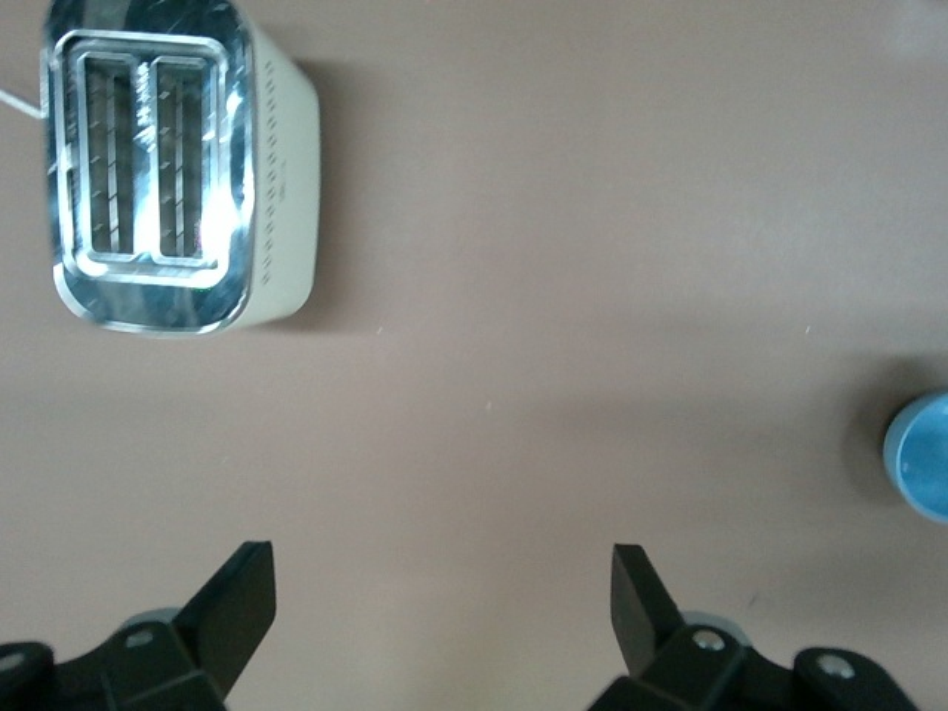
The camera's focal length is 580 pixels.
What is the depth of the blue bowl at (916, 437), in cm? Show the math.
True span ≈ 10.6 cm
Edge pixels: (915, 400), (915, 508)
Span in pixels = 508 - 400 = 108 px
Distance = focal length * true span / span in pixels = 580 * 10.6 / 108 = 56.9 cm
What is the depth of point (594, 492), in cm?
62.2
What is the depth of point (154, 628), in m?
0.108
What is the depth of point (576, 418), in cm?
60.9
